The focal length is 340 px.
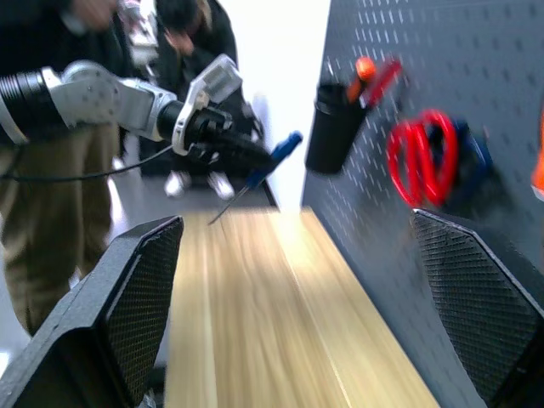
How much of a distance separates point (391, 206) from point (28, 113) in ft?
1.440

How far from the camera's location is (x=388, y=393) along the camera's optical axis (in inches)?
14.31

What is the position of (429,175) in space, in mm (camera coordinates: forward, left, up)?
(303, -147, 24)

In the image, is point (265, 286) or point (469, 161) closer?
point (469, 161)

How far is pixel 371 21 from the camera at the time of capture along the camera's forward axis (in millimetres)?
473

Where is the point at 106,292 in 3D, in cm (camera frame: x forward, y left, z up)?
(6.2, 3.0, -1.7)

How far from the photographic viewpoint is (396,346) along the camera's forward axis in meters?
0.423

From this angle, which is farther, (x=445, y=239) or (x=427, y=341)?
(x=427, y=341)

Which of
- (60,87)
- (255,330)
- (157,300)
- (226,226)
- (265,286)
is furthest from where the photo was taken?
(226,226)

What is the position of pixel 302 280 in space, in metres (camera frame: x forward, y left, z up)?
(0.525, -0.053, -0.125)

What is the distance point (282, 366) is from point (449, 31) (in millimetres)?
400

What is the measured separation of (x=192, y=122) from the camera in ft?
1.215

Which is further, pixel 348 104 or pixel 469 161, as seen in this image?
pixel 348 104

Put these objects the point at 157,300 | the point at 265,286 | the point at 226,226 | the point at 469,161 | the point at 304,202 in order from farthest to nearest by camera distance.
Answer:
the point at 304,202 > the point at 226,226 > the point at 265,286 > the point at 469,161 > the point at 157,300

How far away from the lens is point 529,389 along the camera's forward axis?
64mm

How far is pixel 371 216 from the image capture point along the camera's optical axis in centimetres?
50.2

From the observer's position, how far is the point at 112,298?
62 mm

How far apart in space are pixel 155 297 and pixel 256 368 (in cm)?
34.5

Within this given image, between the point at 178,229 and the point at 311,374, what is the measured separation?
34.7 centimetres

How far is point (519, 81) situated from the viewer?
10.28 inches

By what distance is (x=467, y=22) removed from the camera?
1.009 feet

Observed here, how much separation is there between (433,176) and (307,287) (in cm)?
27.4

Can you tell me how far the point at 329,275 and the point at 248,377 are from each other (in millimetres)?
224
